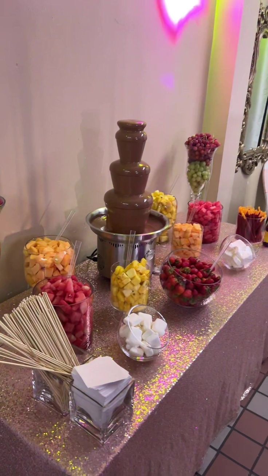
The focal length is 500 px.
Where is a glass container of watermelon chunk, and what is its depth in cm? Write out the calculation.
Pixel: (71, 306)
Edges: (56, 276), (89, 345)
Size in pixels = √((89 − 56)² + (345 − 276)²) = 76 px
Real size ≈ 21.9 cm
Distance = focal length × real size ÷ size in pixels = 500 × 21.9 ÷ 76 = 144.1 cm
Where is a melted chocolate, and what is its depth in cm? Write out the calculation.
Pixel: (129, 182)
Edges: (126, 233), (131, 121)
Size in pixels = √((131 − 126)² + (233 − 121)²) = 112 px
Real size ≈ 38.0 cm
Distance = focal length × real size ÷ size in pixels = 500 × 38.0 ÷ 112 = 169.6 cm
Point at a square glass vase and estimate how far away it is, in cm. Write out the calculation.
Pixel: (56, 385)
Edges: (42, 403), (84, 350)
Size in pixels = √((84 − 42)² + (403 − 350)²) = 68 px
Real size ≈ 17.1 cm
Distance = focal length × real size ÷ size in pixels = 500 × 17.1 ÷ 68 = 125.7 cm
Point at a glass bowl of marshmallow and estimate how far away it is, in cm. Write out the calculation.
Pixel: (142, 333)
Edges: (142, 361), (144, 305)
Size in pixels = √((144 − 142)² + (361 − 305)²) = 56 px
Real size ≈ 16.3 cm
Distance = focal length × real size ÷ size in pixels = 500 × 16.3 ÷ 56 = 145.5 cm
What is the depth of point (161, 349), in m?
1.437
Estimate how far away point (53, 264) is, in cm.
161.3
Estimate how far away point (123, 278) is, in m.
1.568
